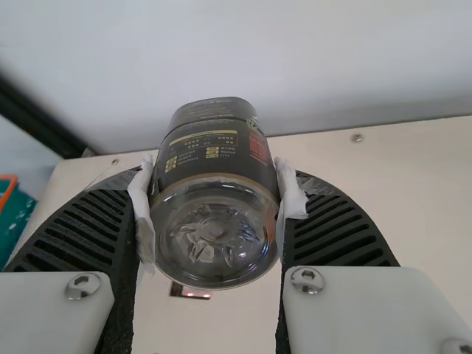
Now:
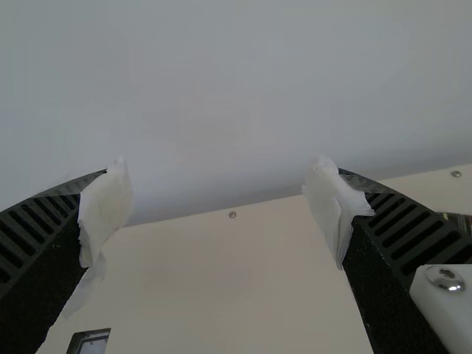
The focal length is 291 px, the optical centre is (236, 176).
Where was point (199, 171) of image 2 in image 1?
[316, 76]
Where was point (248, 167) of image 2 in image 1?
[390, 71]
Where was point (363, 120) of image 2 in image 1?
out of view
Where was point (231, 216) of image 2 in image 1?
[356, 139]
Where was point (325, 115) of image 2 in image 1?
out of view
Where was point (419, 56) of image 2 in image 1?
out of view
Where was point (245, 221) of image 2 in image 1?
[377, 148]
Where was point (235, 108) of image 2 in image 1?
out of view
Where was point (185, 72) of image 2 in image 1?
out of view
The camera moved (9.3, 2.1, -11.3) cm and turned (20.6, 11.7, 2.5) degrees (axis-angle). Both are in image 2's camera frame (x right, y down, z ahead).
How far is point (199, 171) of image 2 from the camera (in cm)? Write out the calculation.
Match in image 1: (316, 76)
Lens distortion: small
With the camera's turn undone = (316, 76) rotated by (-20.6, -11.7, -2.5) degrees = (250, 184)
Shift in x = 250 − 199 = 51 px
Pixels from centre = 250 − 236 = 14 px
Depth = (focal length × move right − pixels from centre × move ahead) / shift = (291 × 9.3 − 14 × (-11.3)) / 51 = (2706.3 − (-158.2)) / 51 = 2864.5 / 51 = 56.2 cm
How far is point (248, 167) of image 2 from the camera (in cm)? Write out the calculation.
Match in image 1: (390, 71)
Lens distortion: small
With the camera's turn undone = (390, 71) rotated by (-20.6, -11.7, -2.5) degrees = (312, 179)
Shift in x = 312 − 248 = 64 px
Pixels from centre = 312 − 236 = 76 px
Depth = (focal length × move right − pixels from centre × move ahead) / shift = (291 × 9.3 − 76 × (-11.3)) / 64 = (2706.3 − (-858.8)) / 64 = 3565.1 / 64 = 55.7 cm
